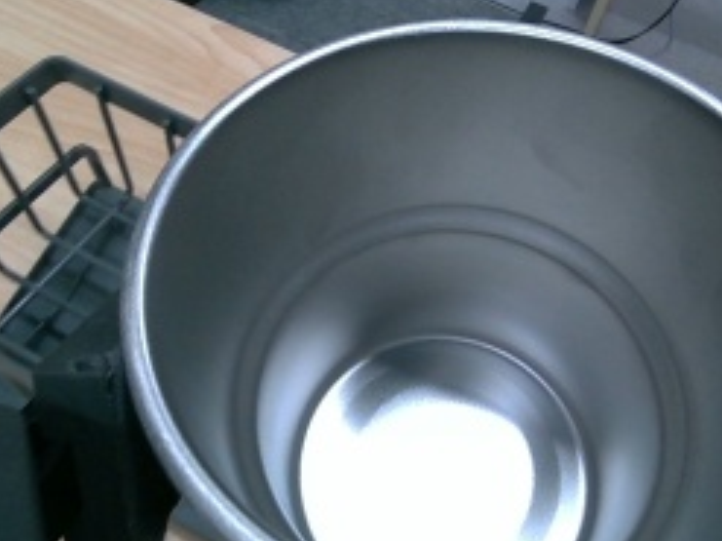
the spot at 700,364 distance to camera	8cm.
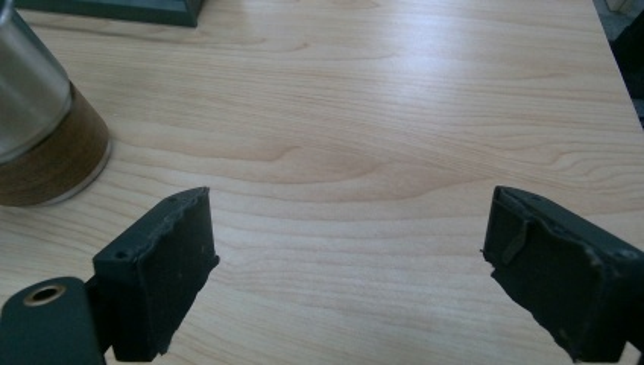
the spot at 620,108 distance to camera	20cm.
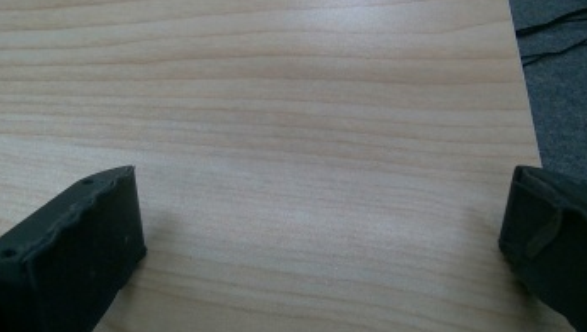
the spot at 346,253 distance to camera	10cm.
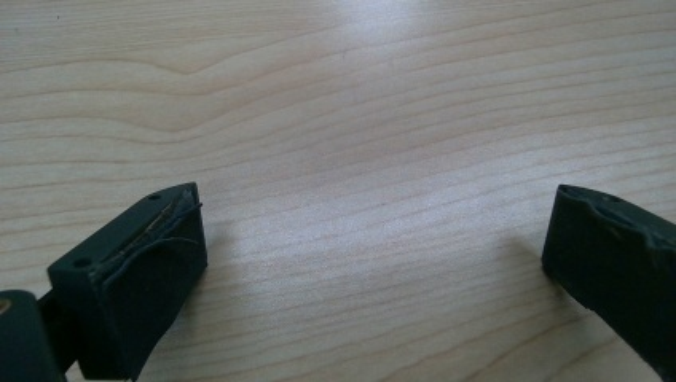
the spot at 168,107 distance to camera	11cm.
